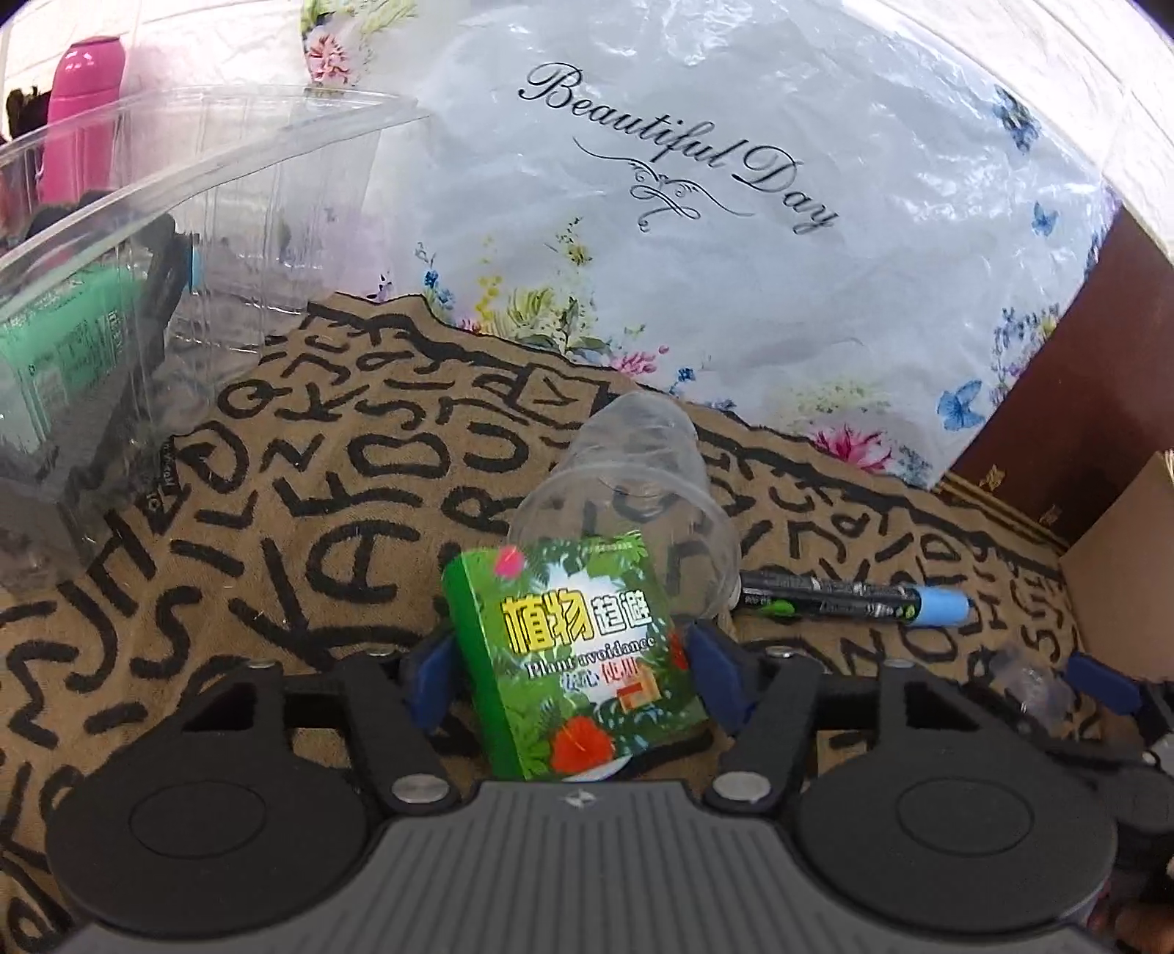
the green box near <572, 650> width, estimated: 5cm
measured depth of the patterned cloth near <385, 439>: 20cm
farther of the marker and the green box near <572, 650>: the marker
